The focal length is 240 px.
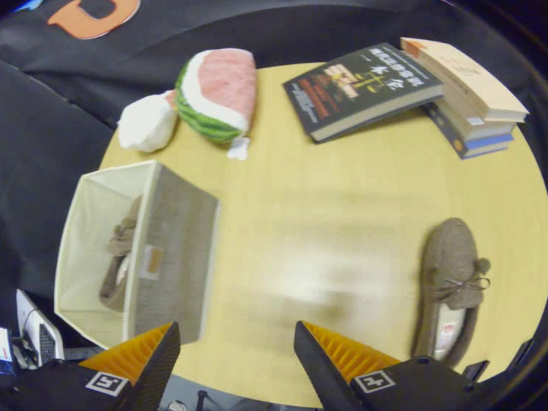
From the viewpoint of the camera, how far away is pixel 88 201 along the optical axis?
1.014 ft

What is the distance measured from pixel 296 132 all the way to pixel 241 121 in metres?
0.107

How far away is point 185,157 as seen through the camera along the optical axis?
1.530 feet

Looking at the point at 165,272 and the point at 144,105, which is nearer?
the point at 165,272

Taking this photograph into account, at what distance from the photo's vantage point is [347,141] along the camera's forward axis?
0.386m

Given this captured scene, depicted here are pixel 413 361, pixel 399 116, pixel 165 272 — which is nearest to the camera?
pixel 413 361

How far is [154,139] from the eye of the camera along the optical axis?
1.453ft

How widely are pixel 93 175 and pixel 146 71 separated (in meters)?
0.576

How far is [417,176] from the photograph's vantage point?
12.91 inches

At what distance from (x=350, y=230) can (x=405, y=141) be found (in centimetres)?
21.8

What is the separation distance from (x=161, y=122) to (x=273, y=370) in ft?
1.888

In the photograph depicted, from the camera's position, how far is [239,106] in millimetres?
368

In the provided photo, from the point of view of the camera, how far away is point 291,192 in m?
0.374

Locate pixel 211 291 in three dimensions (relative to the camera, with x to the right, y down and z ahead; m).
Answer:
(-0.097, 0.156, 0.342)

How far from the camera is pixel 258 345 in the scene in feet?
0.955

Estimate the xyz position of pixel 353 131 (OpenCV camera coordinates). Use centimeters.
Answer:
(14.6, -15.4, 39.0)

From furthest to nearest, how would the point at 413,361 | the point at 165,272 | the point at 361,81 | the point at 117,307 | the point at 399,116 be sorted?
the point at 399,116 → the point at 361,81 → the point at 117,307 → the point at 165,272 → the point at 413,361

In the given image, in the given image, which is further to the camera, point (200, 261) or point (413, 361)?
point (200, 261)

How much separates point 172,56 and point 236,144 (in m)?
0.479

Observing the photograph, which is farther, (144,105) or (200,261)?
(144,105)

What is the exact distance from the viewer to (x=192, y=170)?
445mm

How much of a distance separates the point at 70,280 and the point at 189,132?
436mm

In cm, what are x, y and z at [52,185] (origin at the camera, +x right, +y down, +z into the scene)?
(-91.7, -12.9, 64.8)
